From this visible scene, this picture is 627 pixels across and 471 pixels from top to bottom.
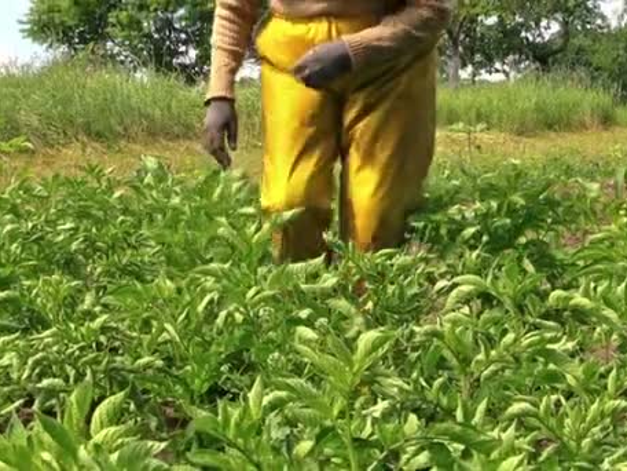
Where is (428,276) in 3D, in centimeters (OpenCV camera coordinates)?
(29, 10, 306)

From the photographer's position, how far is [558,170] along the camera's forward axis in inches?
275

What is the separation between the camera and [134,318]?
250cm

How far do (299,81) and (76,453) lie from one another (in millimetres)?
2259

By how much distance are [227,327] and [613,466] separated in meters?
0.86

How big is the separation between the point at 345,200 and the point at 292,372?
1498mm

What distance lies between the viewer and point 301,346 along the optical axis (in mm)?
1822

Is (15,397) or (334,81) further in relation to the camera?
(334,81)

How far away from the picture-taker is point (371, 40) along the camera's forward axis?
341 cm

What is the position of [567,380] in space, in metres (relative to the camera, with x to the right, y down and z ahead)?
(0.42, 0.24, 2.02)

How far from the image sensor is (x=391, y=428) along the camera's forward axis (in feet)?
5.39

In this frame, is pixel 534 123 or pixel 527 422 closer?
pixel 527 422

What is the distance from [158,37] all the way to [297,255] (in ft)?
146

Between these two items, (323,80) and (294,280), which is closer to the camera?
(294,280)

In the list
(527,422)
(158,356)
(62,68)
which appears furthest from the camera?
(62,68)

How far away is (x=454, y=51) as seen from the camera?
4596cm

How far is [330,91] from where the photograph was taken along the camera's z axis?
3565 mm

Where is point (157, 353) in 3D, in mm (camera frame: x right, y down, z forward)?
(-298, 225, 2325)

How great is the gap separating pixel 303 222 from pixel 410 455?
2022mm

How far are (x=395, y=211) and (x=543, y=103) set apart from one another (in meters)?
16.2

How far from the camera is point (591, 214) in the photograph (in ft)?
12.6

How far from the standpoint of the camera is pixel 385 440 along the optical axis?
1.64 meters

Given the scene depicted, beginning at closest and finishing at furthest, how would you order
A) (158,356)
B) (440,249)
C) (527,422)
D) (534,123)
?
1. (527,422)
2. (158,356)
3. (440,249)
4. (534,123)
